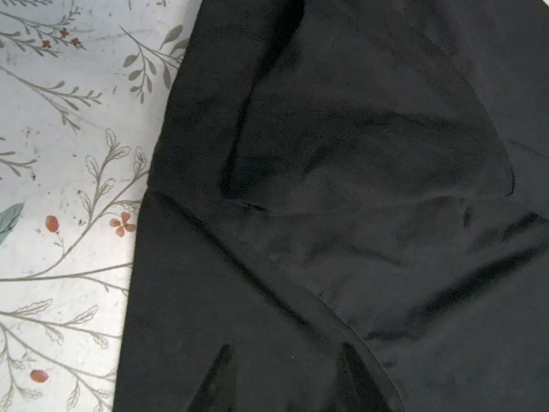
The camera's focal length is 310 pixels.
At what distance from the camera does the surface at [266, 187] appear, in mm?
About 167mm.
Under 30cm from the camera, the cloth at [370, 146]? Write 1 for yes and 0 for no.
1
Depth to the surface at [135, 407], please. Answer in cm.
About 17.9cm.
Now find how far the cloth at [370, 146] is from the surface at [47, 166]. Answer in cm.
About 17.4cm.
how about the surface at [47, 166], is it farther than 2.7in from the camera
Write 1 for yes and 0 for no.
1
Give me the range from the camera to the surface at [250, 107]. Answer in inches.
About 7.1in.
